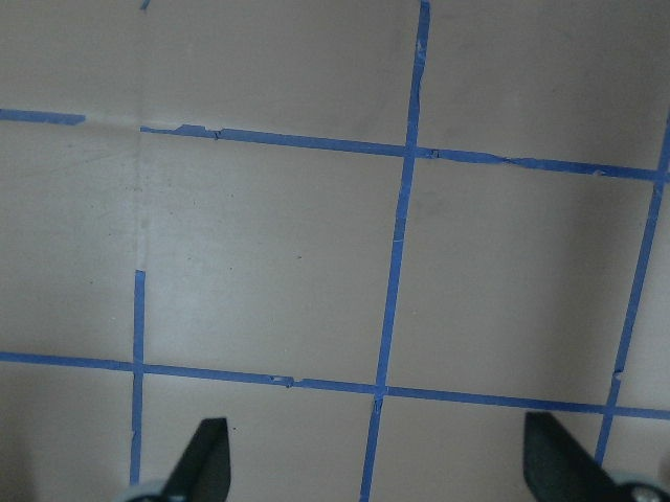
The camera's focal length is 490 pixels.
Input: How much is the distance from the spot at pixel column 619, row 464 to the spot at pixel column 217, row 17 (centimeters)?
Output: 60.0
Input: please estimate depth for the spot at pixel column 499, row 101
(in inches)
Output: 17.4
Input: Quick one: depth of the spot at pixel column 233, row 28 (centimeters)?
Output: 43.2
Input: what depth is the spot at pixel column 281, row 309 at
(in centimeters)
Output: 48.1
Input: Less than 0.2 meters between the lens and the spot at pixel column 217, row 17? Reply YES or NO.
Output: NO.
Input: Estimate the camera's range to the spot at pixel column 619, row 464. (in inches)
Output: 20.2
